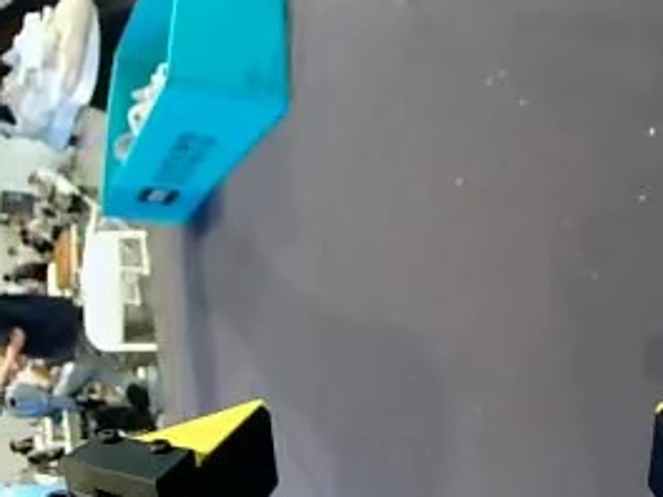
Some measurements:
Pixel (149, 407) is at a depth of 142.8 inches.
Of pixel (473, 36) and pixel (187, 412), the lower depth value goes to pixel (473, 36).
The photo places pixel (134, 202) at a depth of 28.3 inches.
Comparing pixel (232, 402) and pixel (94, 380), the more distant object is pixel (94, 380).
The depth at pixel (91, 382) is 137.0 inches.
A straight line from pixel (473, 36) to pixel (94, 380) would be 148.8 inches long.
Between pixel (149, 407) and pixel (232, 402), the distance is 132.6 inches.
